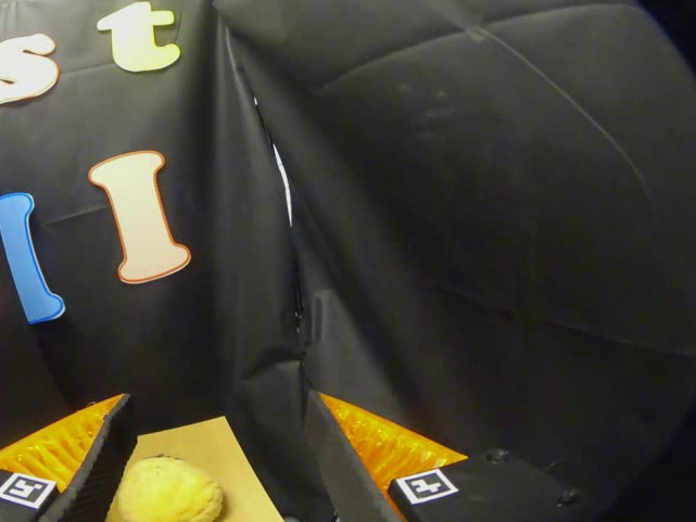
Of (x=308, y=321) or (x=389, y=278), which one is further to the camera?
(x=308, y=321)

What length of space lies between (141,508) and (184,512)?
0.065m

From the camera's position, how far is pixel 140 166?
613 millimetres

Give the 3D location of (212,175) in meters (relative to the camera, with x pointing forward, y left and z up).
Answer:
(0.736, 0.303, 0.228)

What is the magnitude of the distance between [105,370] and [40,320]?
20.7cm

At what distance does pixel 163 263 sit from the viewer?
670 mm

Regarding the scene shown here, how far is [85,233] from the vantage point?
552 mm

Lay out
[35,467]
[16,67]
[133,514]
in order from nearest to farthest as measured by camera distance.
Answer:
[35,467], [133,514], [16,67]

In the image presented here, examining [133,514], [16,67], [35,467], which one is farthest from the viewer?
[16,67]

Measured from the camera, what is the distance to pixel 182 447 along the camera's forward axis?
0.602 meters

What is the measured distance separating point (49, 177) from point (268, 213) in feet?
1.627

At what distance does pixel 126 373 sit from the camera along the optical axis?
63.7 centimetres

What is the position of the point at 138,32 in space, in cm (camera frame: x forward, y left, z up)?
(56.0, 43.6, 64.7)

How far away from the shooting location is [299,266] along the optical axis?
0.818 m

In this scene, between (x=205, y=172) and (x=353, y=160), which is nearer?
(x=353, y=160)

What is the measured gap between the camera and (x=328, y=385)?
0.797 m

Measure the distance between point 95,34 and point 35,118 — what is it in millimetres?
299

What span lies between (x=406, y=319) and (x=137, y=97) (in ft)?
2.512

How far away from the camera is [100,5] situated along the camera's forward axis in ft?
1.591

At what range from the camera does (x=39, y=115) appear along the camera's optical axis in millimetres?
451

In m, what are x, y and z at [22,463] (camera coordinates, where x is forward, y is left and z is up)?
(0.052, 0.086, -0.073)

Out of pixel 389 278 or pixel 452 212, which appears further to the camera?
pixel 389 278

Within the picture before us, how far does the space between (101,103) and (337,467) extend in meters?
0.821
